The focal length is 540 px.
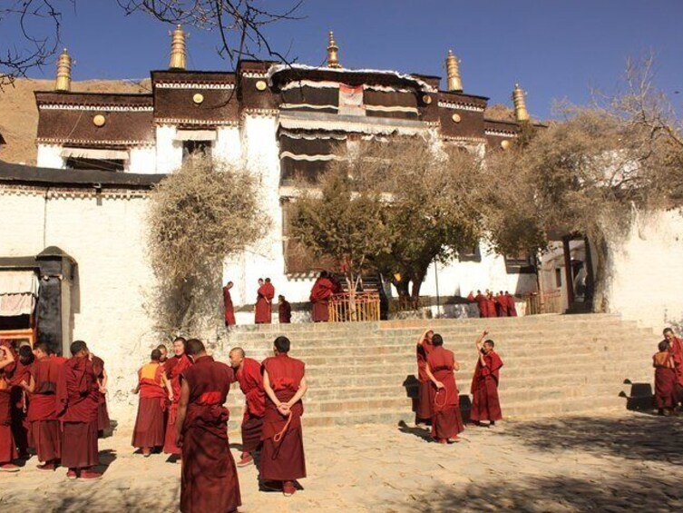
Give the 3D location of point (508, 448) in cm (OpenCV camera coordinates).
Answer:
(224, 257, 728)

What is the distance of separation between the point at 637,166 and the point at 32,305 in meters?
16.1

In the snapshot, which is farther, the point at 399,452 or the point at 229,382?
the point at 399,452

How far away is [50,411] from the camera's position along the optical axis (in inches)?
270

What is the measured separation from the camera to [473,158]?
19.8 meters

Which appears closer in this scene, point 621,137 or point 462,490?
point 462,490

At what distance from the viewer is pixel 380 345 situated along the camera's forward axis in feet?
40.2

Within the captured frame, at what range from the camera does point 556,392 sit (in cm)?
1032

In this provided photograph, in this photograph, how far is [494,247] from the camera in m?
20.5

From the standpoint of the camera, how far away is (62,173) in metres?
12.4

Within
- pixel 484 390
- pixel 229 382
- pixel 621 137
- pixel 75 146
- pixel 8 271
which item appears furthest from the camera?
pixel 75 146

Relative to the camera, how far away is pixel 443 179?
59.5ft

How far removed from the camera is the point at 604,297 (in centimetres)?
1659

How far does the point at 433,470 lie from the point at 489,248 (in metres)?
16.8

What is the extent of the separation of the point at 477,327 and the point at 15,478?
10.5 meters

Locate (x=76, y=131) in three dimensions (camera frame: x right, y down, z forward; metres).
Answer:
(-11.49, -5.43, 23.00)

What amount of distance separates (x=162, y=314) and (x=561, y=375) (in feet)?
28.7

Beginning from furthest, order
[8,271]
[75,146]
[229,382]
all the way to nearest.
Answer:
[75,146] > [8,271] > [229,382]

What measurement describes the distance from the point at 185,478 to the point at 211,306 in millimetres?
8333

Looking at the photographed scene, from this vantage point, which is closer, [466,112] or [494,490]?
[494,490]

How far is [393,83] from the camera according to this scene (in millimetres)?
24403

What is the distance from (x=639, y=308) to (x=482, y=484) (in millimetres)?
13450

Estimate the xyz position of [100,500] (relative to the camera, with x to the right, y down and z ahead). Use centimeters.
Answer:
(-245, 248, 539)
